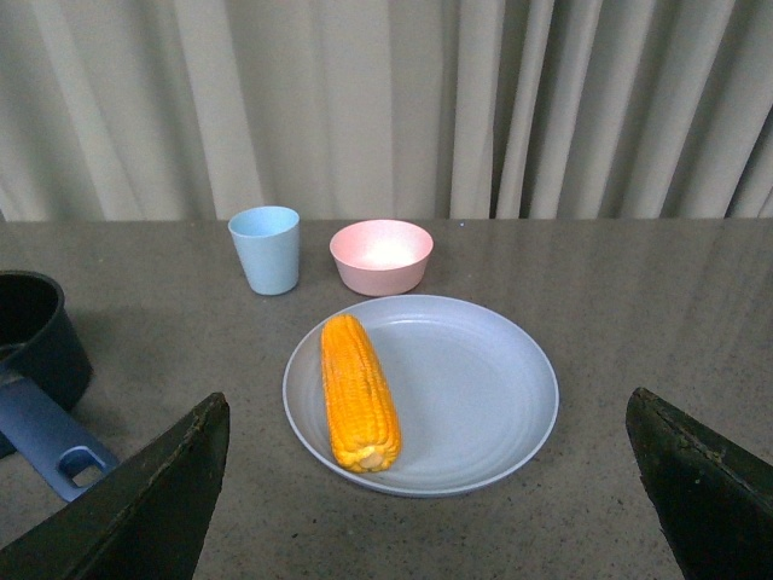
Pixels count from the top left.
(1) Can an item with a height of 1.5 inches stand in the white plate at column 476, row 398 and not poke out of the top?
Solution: no
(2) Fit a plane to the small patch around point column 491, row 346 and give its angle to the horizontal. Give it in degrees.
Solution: 33 deg
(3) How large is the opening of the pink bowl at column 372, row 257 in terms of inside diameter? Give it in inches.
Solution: 4.3 inches
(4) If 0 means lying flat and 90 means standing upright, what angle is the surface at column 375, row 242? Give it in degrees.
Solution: 58 deg
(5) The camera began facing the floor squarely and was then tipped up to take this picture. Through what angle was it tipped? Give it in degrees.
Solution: 57 deg
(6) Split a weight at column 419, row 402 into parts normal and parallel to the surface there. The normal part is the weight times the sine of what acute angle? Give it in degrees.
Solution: 89 deg
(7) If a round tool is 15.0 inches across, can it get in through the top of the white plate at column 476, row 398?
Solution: no
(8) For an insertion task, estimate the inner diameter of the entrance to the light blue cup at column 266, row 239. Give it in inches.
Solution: 2.7 inches
